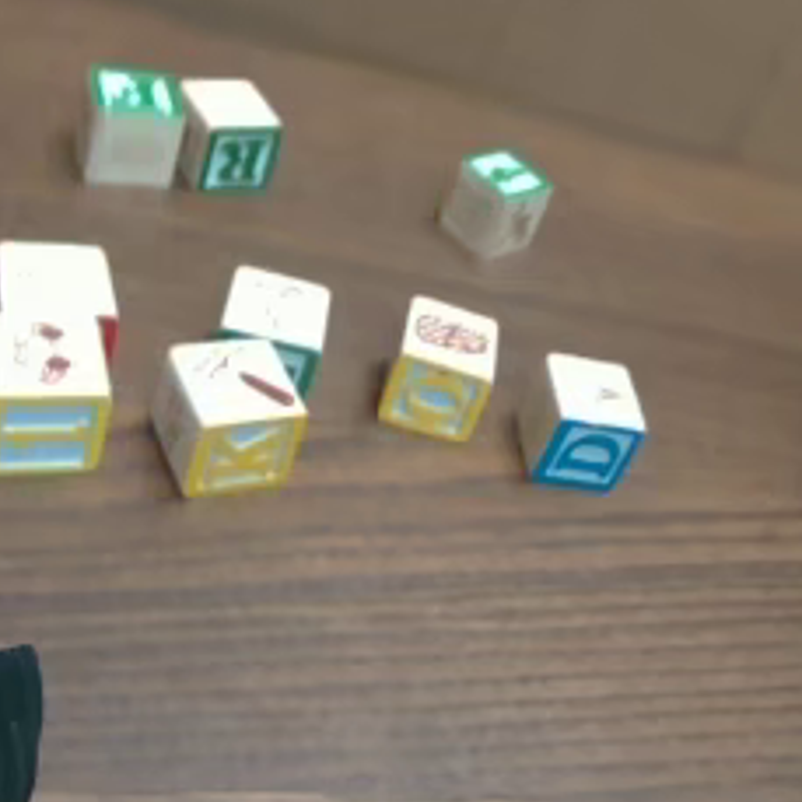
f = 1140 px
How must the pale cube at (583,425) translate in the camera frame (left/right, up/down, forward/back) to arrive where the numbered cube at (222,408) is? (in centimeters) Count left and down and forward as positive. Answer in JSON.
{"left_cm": 9.7, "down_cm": -1.1, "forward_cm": -5.6}
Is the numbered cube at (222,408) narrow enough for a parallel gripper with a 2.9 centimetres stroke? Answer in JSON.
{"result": false}
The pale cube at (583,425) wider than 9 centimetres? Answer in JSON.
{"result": false}
